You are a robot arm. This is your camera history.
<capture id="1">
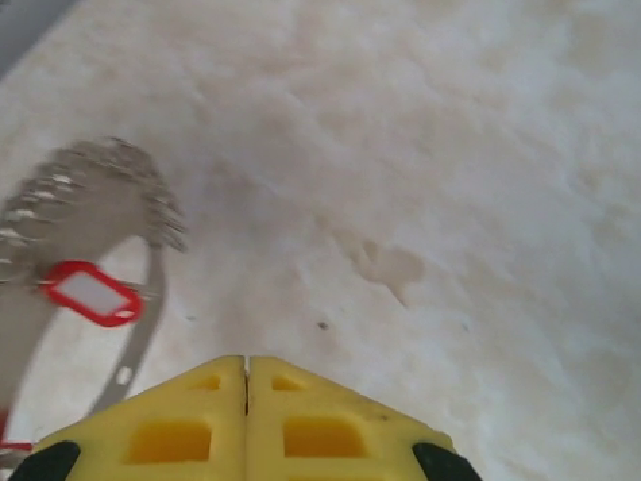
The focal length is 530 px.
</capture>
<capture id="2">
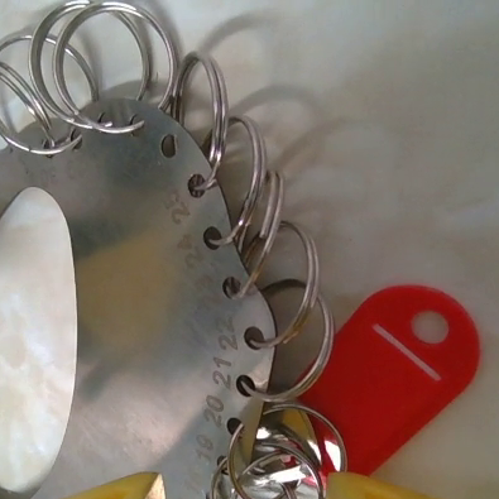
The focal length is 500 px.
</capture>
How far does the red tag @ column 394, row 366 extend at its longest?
About 32 millimeters.
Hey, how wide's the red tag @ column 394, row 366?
About 22 millimeters.
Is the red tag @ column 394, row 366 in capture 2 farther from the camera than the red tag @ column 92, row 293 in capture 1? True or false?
False.
